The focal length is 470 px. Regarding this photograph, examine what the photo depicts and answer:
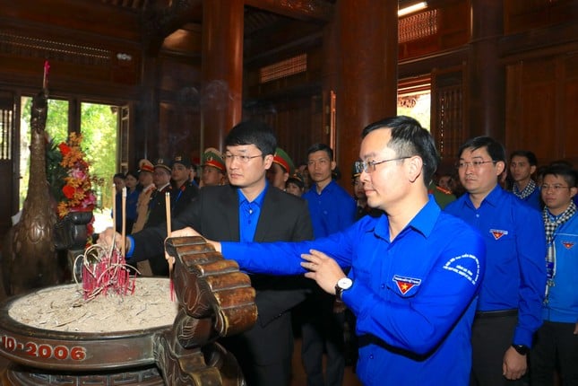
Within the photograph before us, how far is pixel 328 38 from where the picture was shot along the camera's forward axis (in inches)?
305

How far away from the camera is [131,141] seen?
30.0 feet

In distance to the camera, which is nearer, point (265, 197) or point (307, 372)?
point (265, 197)

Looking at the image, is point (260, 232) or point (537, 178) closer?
point (260, 232)

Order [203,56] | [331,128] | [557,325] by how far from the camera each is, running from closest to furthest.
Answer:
[557,325], [203,56], [331,128]

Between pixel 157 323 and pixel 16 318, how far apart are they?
0.46m

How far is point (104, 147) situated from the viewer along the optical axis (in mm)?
9344

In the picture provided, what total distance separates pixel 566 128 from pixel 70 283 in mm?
6180

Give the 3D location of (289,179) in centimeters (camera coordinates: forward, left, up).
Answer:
(442, 0, 12)

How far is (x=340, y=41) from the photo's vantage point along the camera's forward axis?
3.01 meters

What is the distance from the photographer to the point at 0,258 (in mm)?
3111

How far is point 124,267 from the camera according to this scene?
1.78 meters

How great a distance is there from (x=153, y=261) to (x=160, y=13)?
5.93m

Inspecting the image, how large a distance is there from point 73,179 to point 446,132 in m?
5.91

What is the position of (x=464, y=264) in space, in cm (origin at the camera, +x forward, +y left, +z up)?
(118, -44, -18)

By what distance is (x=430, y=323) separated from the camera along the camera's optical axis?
112cm

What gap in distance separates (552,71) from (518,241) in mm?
5111

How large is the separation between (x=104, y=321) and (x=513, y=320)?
171cm

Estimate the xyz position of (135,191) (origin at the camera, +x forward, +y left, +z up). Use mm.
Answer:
(6531, 2135, 19)

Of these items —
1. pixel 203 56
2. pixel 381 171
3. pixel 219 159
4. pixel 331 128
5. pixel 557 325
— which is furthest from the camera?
pixel 331 128

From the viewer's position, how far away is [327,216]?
3.55 metres

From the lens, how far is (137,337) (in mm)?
1311

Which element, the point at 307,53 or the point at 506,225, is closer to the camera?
the point at 506,225
